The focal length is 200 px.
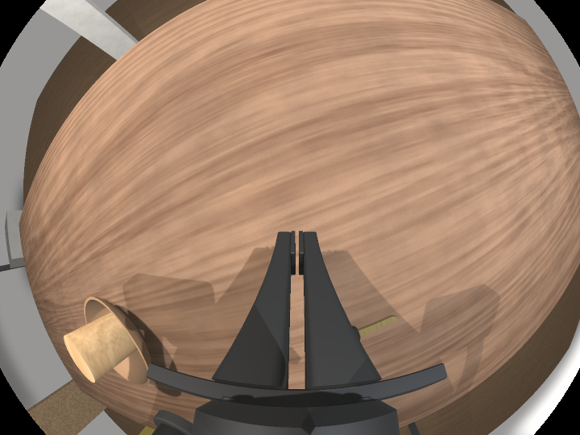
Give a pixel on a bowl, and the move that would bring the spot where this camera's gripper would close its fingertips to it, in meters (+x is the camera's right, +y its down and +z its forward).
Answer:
[133,362], offset (-0.193, 0.162, 0.040)

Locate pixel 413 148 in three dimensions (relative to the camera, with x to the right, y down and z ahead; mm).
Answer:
(89, -50, 122)

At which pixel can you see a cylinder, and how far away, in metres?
(105,341), 0.106 metres

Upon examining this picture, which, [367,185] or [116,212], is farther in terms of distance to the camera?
[116,212]

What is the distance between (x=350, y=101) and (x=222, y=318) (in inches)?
7.49

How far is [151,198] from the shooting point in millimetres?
143

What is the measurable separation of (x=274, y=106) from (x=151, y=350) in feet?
0.87

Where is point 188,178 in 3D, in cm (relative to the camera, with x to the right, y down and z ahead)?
(-7.6, -2.9, 13.9)

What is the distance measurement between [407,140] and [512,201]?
5.49 inches

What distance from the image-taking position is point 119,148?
0.480ft

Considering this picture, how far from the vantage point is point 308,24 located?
0.410 ft

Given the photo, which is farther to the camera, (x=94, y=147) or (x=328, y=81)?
(x=94, y=147)

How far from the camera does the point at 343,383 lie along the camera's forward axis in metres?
0.04

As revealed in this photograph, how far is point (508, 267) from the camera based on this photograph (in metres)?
0.11

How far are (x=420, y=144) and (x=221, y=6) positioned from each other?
0.839ft

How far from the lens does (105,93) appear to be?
5.88 inches

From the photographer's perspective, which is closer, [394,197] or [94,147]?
[394,197]

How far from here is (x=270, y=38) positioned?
0.423 feet

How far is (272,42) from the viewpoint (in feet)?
0.42

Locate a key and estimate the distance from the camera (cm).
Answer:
(374, 326), 12.6 cm
